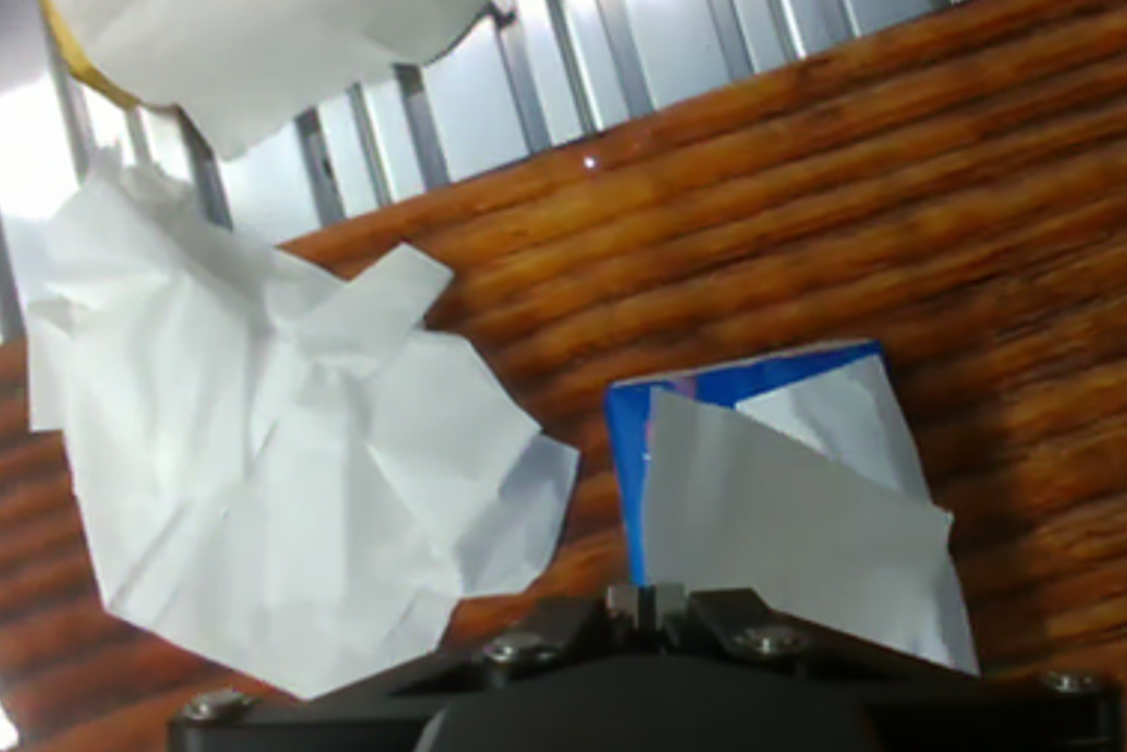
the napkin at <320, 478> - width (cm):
13.6
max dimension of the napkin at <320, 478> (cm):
19.3
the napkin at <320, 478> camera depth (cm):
44.2
